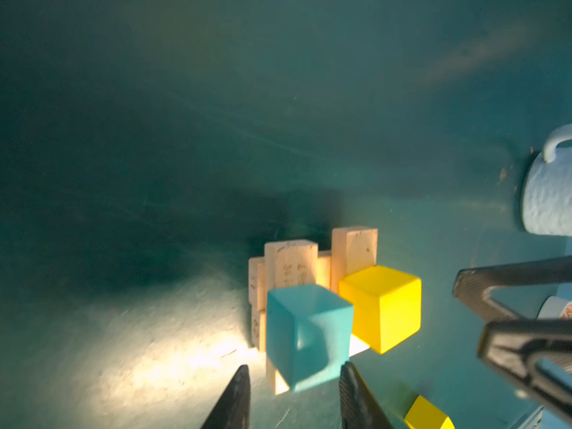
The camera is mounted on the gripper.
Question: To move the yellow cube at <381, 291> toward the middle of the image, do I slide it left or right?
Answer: left

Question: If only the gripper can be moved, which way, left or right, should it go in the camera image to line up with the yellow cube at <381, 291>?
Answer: right

